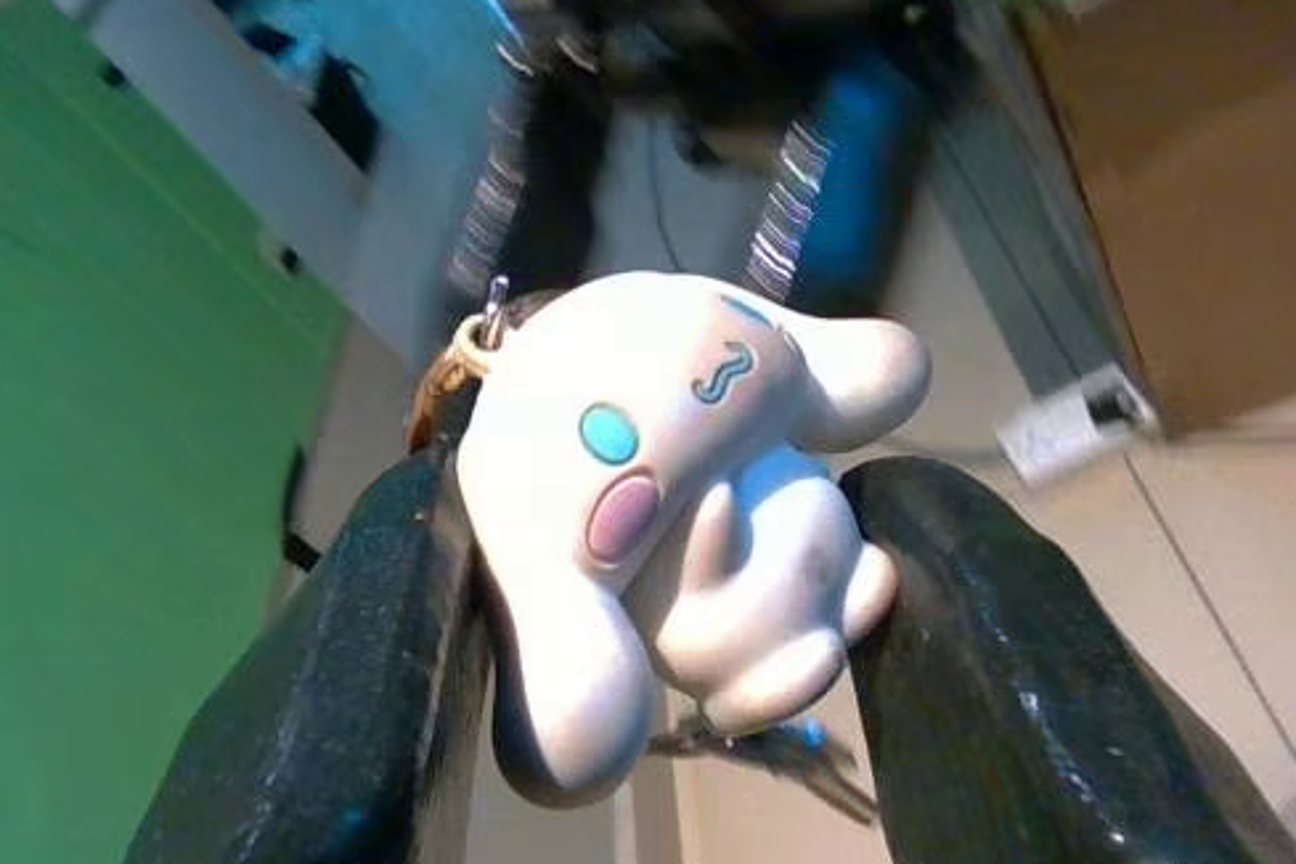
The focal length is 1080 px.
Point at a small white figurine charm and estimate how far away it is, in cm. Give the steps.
Pixel: (663, 528)
Opposite edges: (638, 756), (715, 283)
Span in pixels = sqrt((715 - 638)^2 + (756 - 283)^2) = 479 px
Actual span: about 4.0 cm
Depth = focal length * actual span / span in pixels = 1080 * 4.0 / 479 = 9.0 cm
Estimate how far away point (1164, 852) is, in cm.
5.6
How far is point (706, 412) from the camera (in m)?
0.09
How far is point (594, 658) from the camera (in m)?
0.08
